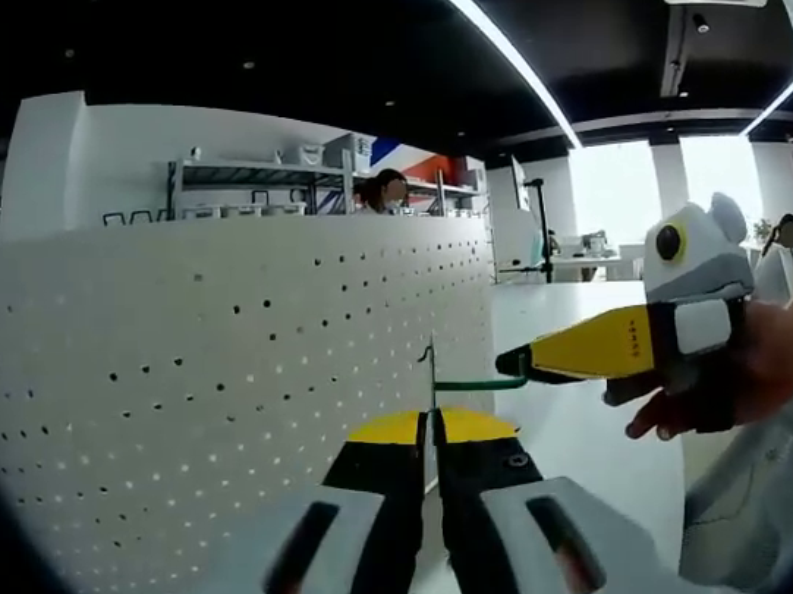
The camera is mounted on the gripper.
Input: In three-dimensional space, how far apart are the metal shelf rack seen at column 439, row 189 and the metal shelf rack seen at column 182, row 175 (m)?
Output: Roughly 2.715 meters.
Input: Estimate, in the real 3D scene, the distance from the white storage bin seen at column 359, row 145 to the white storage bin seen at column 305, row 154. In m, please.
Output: Roughly 0.638 meters.
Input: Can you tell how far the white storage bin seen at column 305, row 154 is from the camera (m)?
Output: Roughly 2.485 meters.
